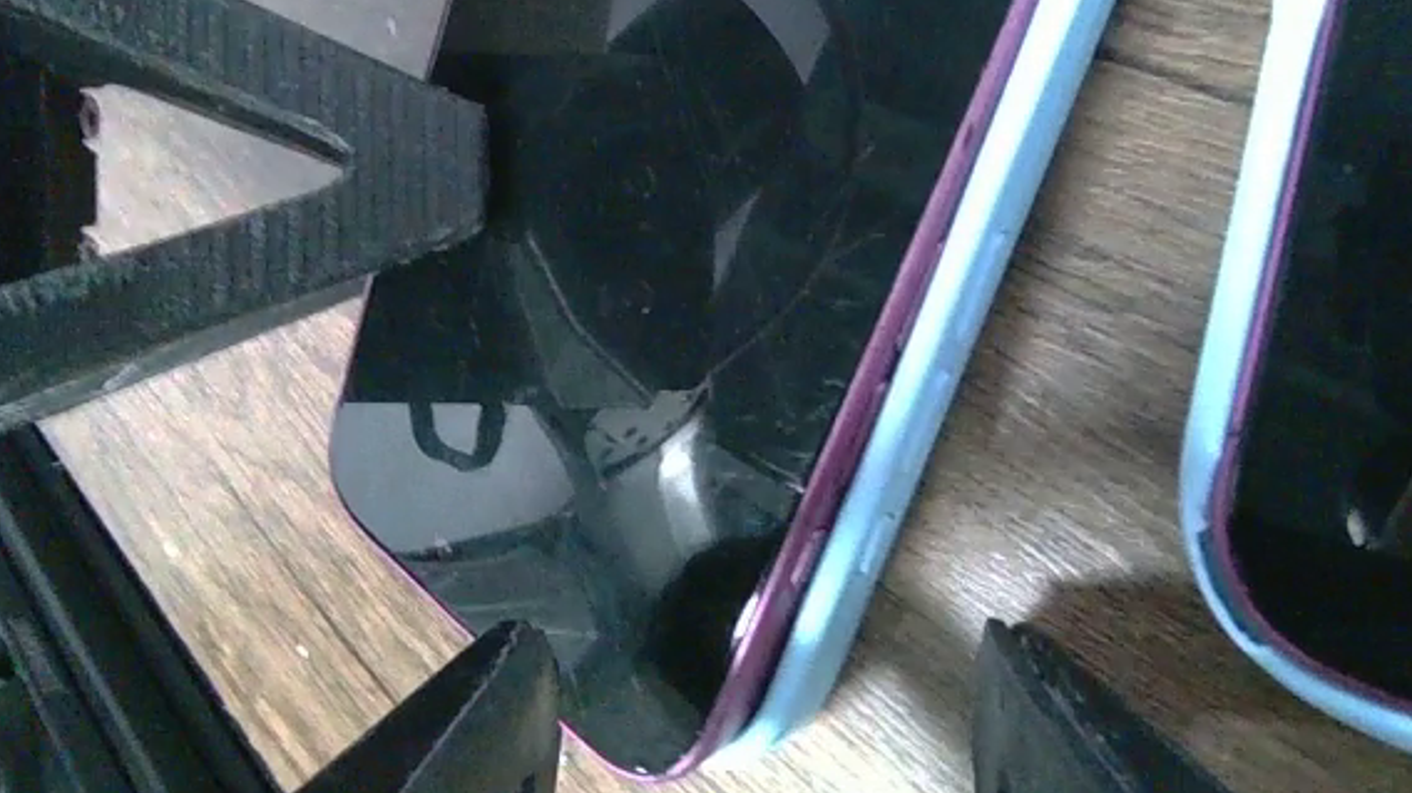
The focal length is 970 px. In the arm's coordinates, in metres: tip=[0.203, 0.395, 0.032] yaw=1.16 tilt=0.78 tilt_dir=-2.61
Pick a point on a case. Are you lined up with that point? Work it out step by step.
Case: pixel (1005, 234)
Where the gripper would land if lowered vertically: (766, 683)
Offset right in the image ≈ 0.021 m
Offset up in the image ≈ 0.044 m
Image right, in the arm's axes = (cos(yaw), sin(yaw)) = (cos(1.16), sin(1.16)) = (0.399, 0.917)
Image up, in the arm's axes = (-sin(yaw), cos(yaw)) = (-0.917, 0.399)
Move = offset right × image right + offset up × image up = 0.021 × (0.399, 0.917) + 0.044 × (-0.917, 0.399) = (-0.032, 0.037) m
Target = tip + move = (0.203, 0.395) + (-0.032, 0.037) = (0.171, 0.432) m
Length of the move = √((-0.032)² + 0.037²) = 0.049 m
Lined up (within 0.02 m)? 0.049 ≥ 0.02, so no
